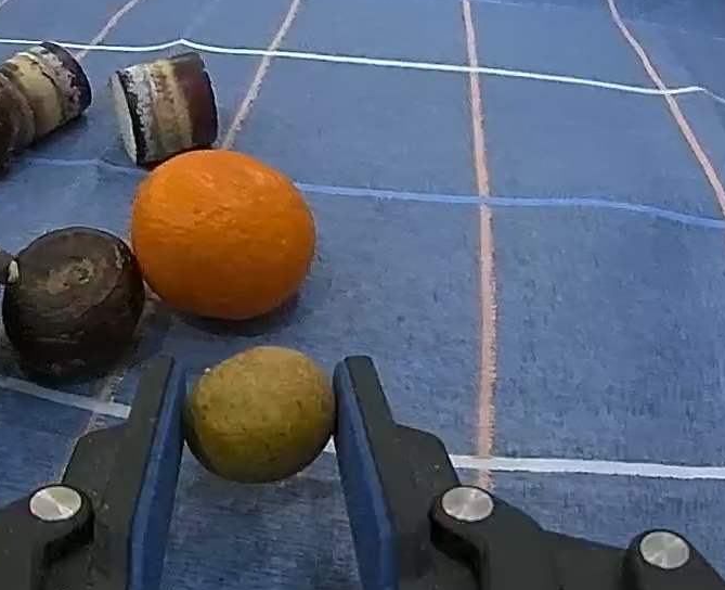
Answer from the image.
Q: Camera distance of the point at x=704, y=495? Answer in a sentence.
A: The depth of the point at x=704, y=495 is 13.9 centimetres.
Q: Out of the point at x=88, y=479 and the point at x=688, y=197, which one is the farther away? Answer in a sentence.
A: Of the point at x=88, y=479 and the point at x=688, y=197, the one sitting further away is the point at x=688, y=197.
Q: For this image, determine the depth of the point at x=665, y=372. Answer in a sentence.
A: The estimated depth of the point at x=665, y=372 from the camera is 16.3 centimetres.
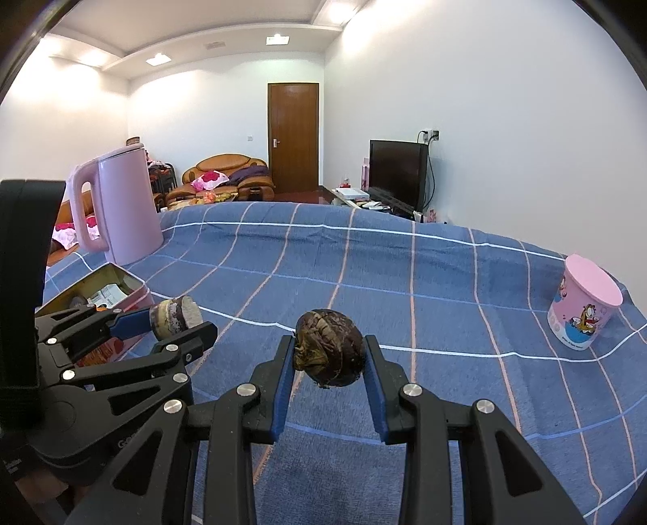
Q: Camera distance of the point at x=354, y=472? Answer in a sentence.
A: The depth of the point at x=354, y=472 is 11.7 centimetres.
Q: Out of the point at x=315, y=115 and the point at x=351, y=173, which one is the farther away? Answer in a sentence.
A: Of the point at x=315, y=115 and the point at x=351, y=173, the one sitting further away is the point at x=315, y=115.
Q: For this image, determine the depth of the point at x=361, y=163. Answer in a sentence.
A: The estimated depth of the point at x=361, y=163 from the camera is 253.3 centimetres.
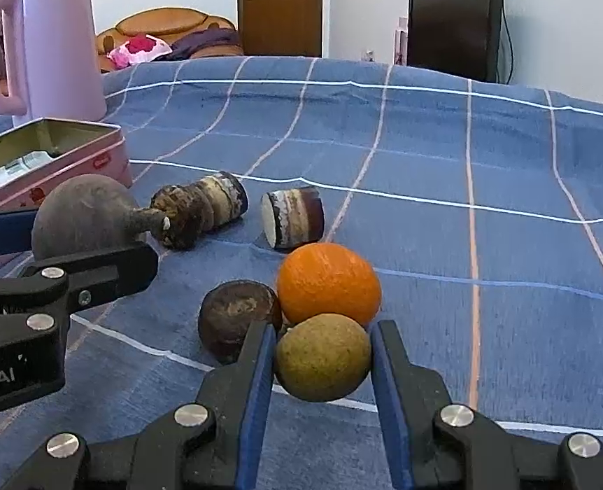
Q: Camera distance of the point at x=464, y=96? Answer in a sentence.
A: The depth of the point at x=464, y=96 is 39.6 centimetres.
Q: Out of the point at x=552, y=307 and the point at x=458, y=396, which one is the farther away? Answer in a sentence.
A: Of the point at x=552, y=307 and the point at x=458, y=396, the one sitting further away is the point at x=552, y=307.
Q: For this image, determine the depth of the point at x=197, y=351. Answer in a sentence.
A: The estimated depth of the point at x=197, y=351 from the camera is 18.4 centimetres.
